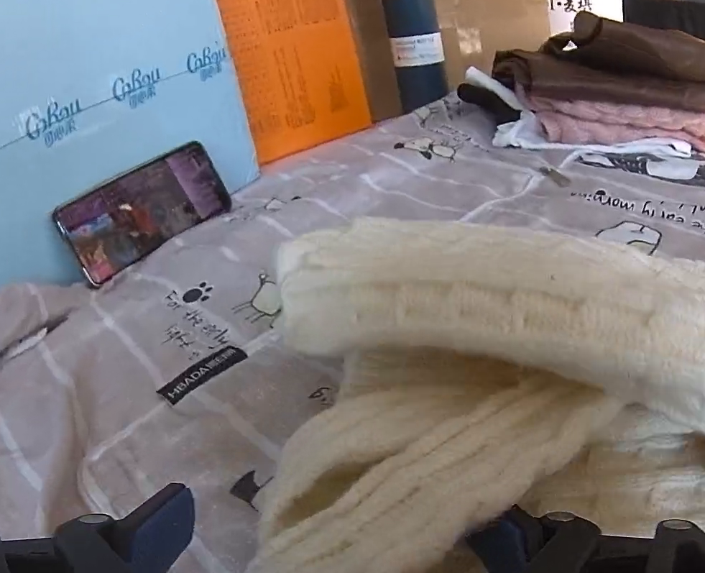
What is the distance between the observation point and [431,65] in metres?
0.62

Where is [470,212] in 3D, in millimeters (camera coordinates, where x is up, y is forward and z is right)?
(49, 344, 76)

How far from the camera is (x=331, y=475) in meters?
0.13

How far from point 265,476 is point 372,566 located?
0.08 metres

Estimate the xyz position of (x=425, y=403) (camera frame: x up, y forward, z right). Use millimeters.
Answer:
(-28, 129, 18)

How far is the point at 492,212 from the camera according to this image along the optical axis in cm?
34.0

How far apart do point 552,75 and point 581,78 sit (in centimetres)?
2.4

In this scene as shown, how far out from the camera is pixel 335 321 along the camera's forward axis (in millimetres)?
144

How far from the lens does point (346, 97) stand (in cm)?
63.7

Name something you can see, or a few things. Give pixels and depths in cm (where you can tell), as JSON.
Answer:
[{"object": "cream cable-knit sweater", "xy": [579, 326]}, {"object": "dark flask", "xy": [410, 31], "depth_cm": 59.3}, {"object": "phone", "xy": [144, 221], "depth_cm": 40.9}, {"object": "orange board", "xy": [288, 38], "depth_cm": 57.2}, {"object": "grey cartoon-print sheet", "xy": [399, 182], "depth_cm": 40.8}]

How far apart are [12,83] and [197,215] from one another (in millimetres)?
195

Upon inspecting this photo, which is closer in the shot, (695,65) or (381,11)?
(695,65)

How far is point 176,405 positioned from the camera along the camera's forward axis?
219 millimetres

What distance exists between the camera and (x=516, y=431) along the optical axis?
0.12 meters

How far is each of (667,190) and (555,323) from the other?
0.29 metres

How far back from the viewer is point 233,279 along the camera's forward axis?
31.6 cm

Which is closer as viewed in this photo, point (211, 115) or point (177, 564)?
point (177, 564)

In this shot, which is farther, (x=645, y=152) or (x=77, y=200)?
(x=645, y=152)
